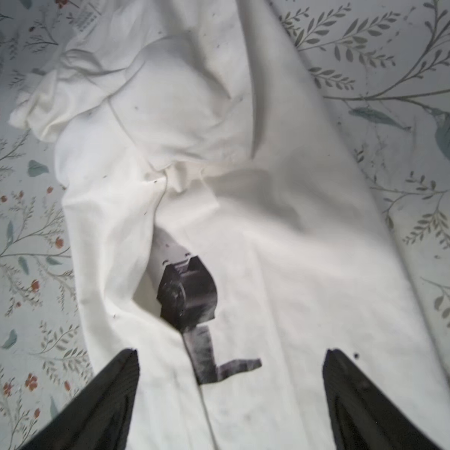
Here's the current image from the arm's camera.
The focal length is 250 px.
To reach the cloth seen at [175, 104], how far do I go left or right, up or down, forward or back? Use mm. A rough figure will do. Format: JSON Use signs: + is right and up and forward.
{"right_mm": -40, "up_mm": 75, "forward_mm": 144}
